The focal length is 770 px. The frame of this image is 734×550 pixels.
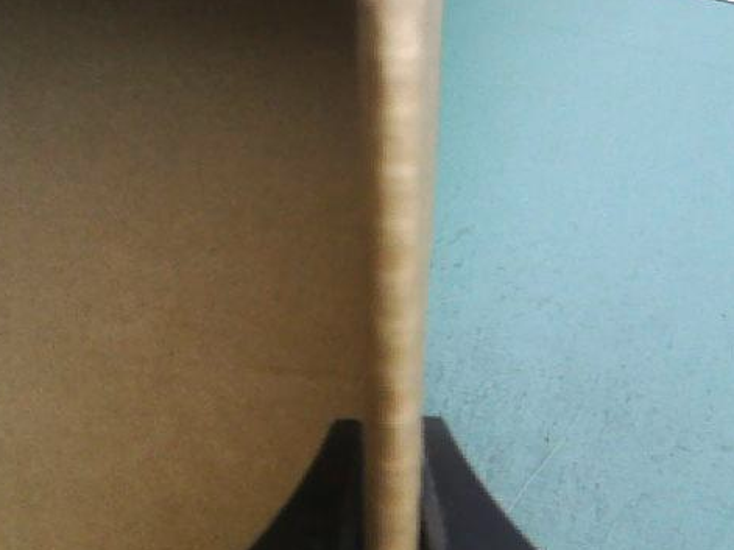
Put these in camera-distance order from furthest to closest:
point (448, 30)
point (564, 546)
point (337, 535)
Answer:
point (448, 30)
point (564, 546)
point (337, 535)

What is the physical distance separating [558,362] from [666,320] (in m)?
0.064

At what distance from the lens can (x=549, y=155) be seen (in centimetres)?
45.9

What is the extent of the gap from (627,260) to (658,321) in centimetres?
3.8

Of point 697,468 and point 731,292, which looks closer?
point 697,468

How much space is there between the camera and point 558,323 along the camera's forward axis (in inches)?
16.40

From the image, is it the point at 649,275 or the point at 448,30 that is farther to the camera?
the point at 448,30

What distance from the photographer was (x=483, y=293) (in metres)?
0.425

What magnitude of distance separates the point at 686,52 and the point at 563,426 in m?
0.256

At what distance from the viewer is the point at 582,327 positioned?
0.415 m

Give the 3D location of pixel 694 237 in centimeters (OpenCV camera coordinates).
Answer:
(18.4, -2.1, 43.4)

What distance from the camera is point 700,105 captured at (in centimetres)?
46.8

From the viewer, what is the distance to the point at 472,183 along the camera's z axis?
45.3cm

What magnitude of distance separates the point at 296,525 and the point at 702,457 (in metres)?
0.351

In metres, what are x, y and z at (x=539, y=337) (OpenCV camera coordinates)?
(0.093, 0.034, 0.414)

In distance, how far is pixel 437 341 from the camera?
41.5cm

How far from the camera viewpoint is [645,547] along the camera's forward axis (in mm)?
369

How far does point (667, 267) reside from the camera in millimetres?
427

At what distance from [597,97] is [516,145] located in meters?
0.062

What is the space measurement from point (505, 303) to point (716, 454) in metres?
0.128

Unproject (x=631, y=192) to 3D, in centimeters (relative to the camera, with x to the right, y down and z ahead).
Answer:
(15.4, -4.8, 44.6)

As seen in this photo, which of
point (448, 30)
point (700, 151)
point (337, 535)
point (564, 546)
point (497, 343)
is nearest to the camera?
point (337, 535)

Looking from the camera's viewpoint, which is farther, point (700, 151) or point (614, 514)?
point (700, 151)
